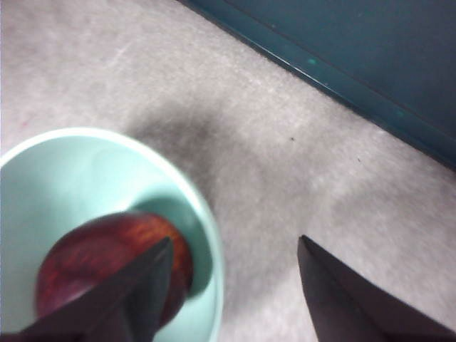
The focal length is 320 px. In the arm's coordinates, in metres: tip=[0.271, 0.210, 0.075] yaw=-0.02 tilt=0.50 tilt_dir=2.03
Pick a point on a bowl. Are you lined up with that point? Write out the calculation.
Bowl: at (67, 177)
Spot straight below the gripper: (256, 232)
Offset right in the picture: about -0.092 m
Offset up in the picture: about 0.027 m
Picture right, in the arm's axes = (cos(yaw), sin(yaw)) = (cos(-0.02), sin(-0.02)) = (1.000, -0.020)
Picture up, in the arm's axes = (-sin(yaw), cos(yaw)) = (0.020, 1.000)
Move = offset right * picture right + offset up * picture up = -0.092 * (1.000, -0.020) + 0.027 * (0.020, 1.000) = (-0.091, 0.029) m
Target = tip + move = (0.271, 0.210) + (-0.091, 0.029) = (0.180, 0.239) m
Length of the move = sqrt((-0.091)^2 + 0.029^2) = 0.096 m
Lined up (within 0.02 m)? 0.096 >= 0.02, so no
